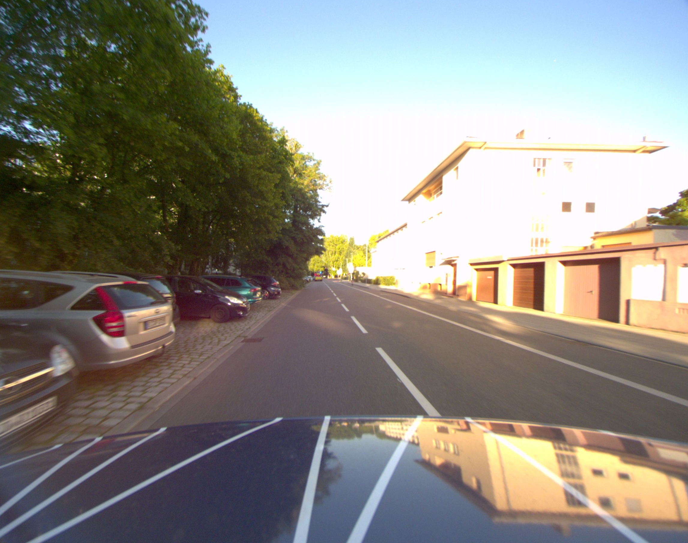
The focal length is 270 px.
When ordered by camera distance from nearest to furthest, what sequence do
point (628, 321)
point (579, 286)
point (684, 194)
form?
point (628, 321), point (579, 286), point (684, 194)

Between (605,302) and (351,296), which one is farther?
(351,296)

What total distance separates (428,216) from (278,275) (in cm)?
1484

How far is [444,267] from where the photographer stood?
2233 centimetres

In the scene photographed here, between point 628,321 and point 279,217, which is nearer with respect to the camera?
point 628,321

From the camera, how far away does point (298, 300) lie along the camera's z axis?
1798 centimetres

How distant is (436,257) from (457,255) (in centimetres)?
362

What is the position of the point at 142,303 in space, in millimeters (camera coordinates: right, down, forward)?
(-3311, 519, 4247)

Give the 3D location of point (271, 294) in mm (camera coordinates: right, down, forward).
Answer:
(-4497, 1395, 16337)

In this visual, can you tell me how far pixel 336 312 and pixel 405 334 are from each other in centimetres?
493

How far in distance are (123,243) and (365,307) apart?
10790mm

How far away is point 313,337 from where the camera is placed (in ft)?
24.4

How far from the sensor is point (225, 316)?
8541 mm

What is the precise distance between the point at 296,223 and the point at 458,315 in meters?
17.3

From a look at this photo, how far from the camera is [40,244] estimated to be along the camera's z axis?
248 inches

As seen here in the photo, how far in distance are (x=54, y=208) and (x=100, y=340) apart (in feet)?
13.1

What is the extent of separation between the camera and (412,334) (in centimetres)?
804

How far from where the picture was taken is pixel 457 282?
20.1 metres

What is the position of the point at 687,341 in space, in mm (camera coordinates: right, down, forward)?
(9225, 1911, 7948)

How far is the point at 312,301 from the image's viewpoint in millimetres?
17155

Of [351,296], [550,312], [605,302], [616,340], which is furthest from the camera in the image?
[351,296]

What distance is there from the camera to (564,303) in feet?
39.9

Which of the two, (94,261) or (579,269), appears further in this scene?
(579,269)
